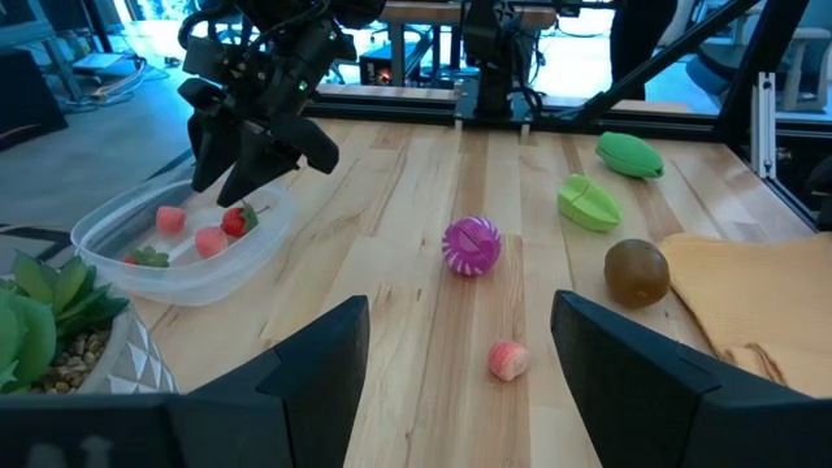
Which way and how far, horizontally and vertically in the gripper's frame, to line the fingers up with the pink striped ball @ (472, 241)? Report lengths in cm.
Right: 3.6 centimetres / down: 7.6 centimetres.

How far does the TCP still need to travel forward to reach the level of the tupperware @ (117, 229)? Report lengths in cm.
29.0 centimetres.

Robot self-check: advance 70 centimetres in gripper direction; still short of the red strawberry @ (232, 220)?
No.

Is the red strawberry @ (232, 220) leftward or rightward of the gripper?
Left.

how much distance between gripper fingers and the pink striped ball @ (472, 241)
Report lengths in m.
0.273 metres.

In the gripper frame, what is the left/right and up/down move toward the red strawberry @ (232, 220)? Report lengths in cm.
Left: 19.9 centimetres / down: 7.1 centimetres.

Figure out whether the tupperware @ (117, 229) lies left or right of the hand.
Left.

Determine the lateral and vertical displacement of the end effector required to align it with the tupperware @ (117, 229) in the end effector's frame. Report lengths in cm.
Left: 30.8 centimetres / down: 7.6 centimetres.

